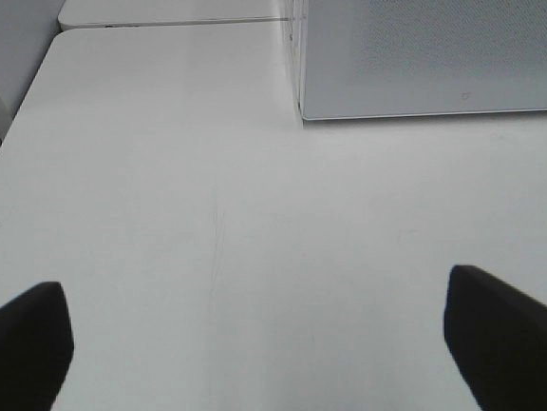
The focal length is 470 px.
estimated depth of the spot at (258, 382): 364 millimetres.
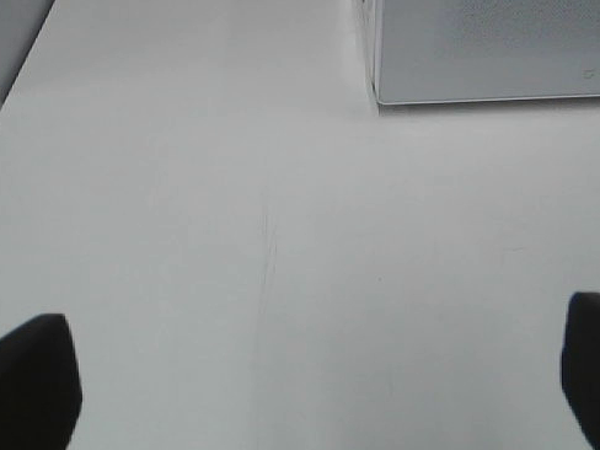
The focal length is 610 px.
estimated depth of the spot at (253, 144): 525 millimetres.
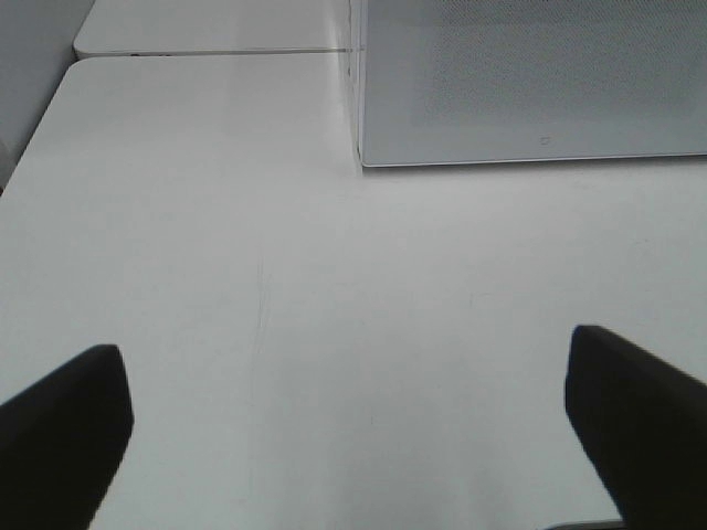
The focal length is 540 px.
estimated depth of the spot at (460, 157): 514 millimetres.
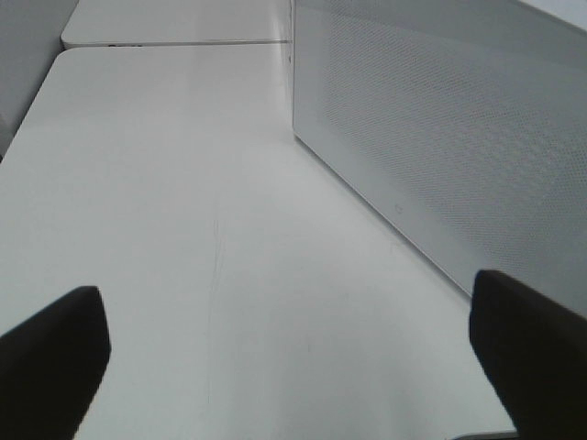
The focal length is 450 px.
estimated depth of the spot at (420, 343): 369 millimetres.
